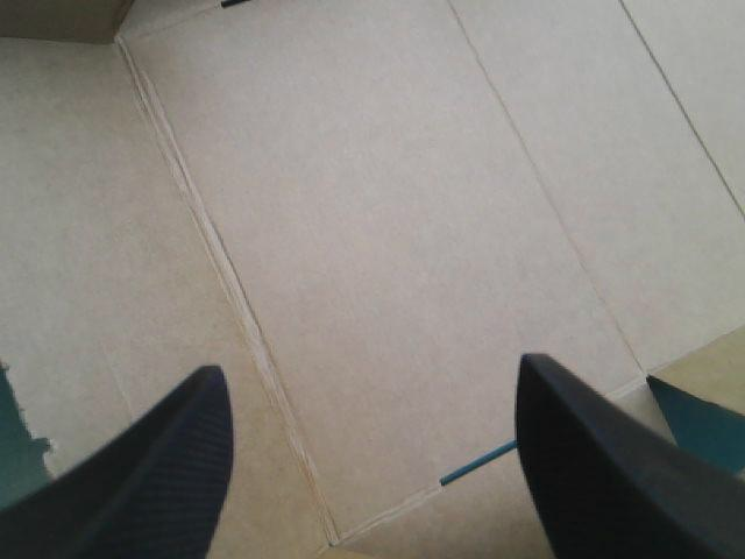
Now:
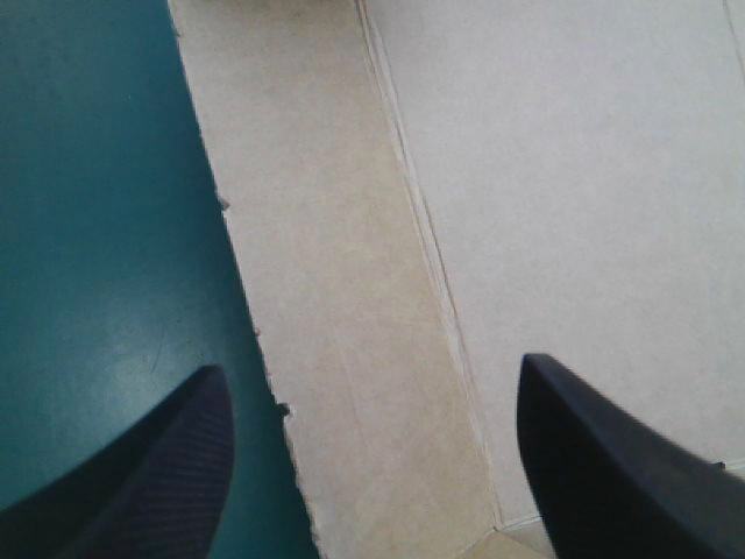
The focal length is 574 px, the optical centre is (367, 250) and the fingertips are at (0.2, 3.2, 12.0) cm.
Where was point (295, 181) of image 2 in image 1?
[52, 213]
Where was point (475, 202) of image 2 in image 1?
[264, 220]
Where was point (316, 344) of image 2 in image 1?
[83, 373]
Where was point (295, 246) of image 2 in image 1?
[53, 276]
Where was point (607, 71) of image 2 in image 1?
[368, 89]
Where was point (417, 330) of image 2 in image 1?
[214, 350]
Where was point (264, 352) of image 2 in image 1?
[15, 387]
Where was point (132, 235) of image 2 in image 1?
out of view
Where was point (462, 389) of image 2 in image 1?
[276, 404]
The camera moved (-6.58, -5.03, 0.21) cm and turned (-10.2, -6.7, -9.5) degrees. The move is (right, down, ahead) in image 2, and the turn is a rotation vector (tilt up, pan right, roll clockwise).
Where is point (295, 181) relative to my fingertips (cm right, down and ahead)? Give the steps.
In image 1: (52, 213)
Lens distortion: small
Corrected for the turn = (52, 213) rotated by (10.2, 6.7, 9.5) degrees = (144, 68)
Shift in x = 144 - 295 = -151 px
Pixels from centre = 144 - 367 = -223 px
Depth = (focal length · move right - pixels from centre · move ahead) / shift = (574 · (-6.58) - (-223) · 0.21) / (-151) = (-3776.92 - (-46.83)) / (-151) = -3730.09 / (-151) = 24.7 cm
Right of the camera = (x - centre x) · depth / focal length = (295 - 367) · 24.7 / 574 = -3.1 cm
Down from the camera = (y - centre y) · depth / focal length = (181 - 250) · 24.7 / 574 = -3.0 cm
Offset = (right, down, depth) - fingertips = (-3.1, -3.0, 24.7) - (0.2, 3.2, 12.0) = (-3.3, -6.2, 12.7) cm
Between the fingers? no
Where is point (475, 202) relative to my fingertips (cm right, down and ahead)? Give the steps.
In image 1: (264, 220)
Lens distortion: small
Corrected for the turn = (264, 220) rotated by (10.2, 6.7, 9.5) degrees = (345, 105)
Shift in x = 345 - 475 = -130 px
Pixels from centre = 345 - 367 = -22 px
Depth = (focal length · move right - pixels from centre · move ahead) / shift = (574 · (-6.58) - (-22) · 0.21) / (-130) = (-3776.92 - (-4.62)) / (-130) = -3772.3 / (-130) = 29.0 cm
Right of the camera = (x - centre x) · depth / focal length = (475 - 367) · 29.0 / 574 = 5.5 cm
Down from the camera = (y - centre y) · depth / focal length = (202 - 250) · 29.0 / 574 = -2.4 cm
Offset = (right, down, depth) - fingertips = (5.5, -2.4, 29.0) - (0.2, 3.2, 12.0) = (5.3, -5.6, 17.0) cm
Between the fingers? no
